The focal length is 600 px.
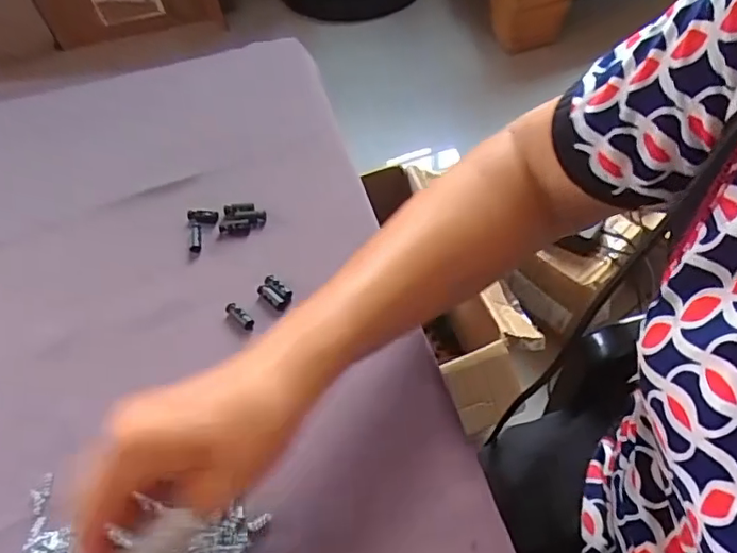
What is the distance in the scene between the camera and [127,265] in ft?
1.62

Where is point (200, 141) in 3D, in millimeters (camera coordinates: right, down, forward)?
(-202, -164, 744)

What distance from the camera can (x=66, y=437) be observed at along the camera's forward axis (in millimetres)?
409

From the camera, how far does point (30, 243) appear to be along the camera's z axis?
506 mm

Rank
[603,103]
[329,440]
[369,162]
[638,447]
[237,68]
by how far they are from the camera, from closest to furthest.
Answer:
1. [603,103]
2. [638,447]
3. [329,440]
4. [237,68]
5. [369,162]

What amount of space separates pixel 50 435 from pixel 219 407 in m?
0.20

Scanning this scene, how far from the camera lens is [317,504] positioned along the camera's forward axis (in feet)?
1.21

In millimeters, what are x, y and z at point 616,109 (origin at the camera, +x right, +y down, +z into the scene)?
(128, -87, 299)

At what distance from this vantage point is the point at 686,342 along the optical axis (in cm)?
26.3

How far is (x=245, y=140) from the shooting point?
75.5 cm

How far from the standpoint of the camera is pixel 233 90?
69.1cm

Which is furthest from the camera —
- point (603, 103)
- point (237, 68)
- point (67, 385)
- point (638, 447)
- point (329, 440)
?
point (237, 68)

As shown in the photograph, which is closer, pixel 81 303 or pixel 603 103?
pixel 603 103

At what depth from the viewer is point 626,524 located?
340 millimetres

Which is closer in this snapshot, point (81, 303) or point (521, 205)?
point (521, 205)

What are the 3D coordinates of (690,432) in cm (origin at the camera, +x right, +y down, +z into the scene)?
(14.4, 7.0, 25.8)

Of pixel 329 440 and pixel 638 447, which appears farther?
pixel 329 440

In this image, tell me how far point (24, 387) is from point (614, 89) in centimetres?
42.2

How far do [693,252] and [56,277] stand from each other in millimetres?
447

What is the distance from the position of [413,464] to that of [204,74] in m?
0.48

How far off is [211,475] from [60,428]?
0.19 meters

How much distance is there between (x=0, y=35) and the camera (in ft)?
4.91

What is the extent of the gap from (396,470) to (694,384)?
19.1 cm
